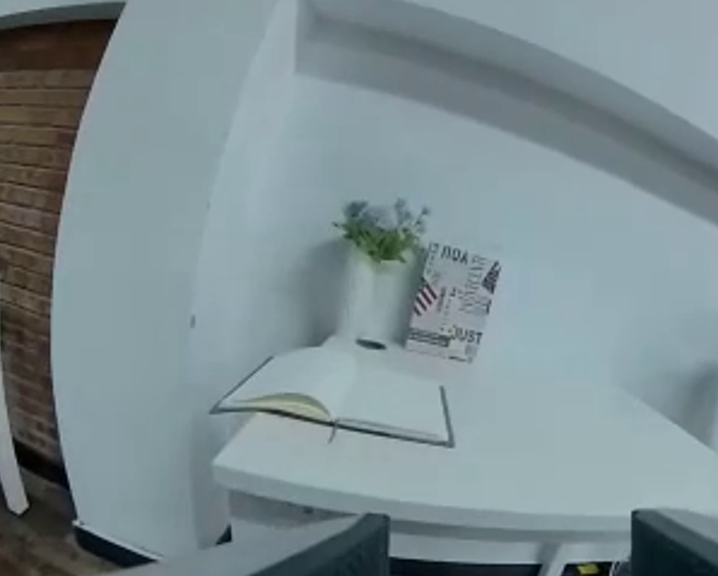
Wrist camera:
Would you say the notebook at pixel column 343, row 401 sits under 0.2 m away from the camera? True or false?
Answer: False.
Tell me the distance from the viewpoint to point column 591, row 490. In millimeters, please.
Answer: I'd estimate 321 mm.
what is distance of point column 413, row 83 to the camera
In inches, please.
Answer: Roughly 33.5 in from the viewpoint.
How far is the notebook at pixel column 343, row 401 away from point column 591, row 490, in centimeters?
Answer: I'd say 33.7 cm.
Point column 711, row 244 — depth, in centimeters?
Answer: I'd say 73.0 cm.
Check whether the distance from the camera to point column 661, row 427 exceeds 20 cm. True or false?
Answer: True.
